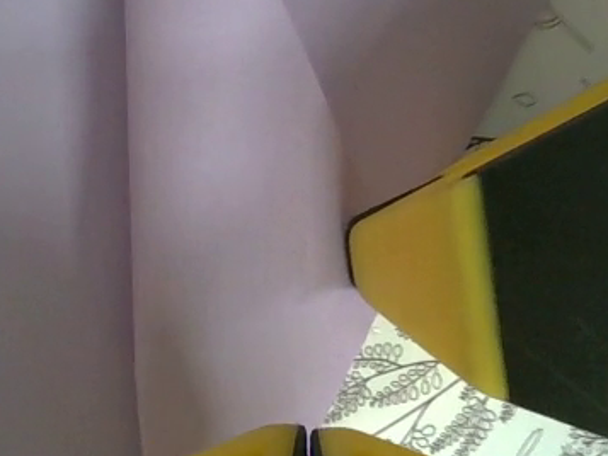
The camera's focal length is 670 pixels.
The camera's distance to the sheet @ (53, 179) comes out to 0.11 m.
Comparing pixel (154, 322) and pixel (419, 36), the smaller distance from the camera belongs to pixel (154, 322).
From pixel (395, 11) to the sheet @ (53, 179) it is 0.08 m.
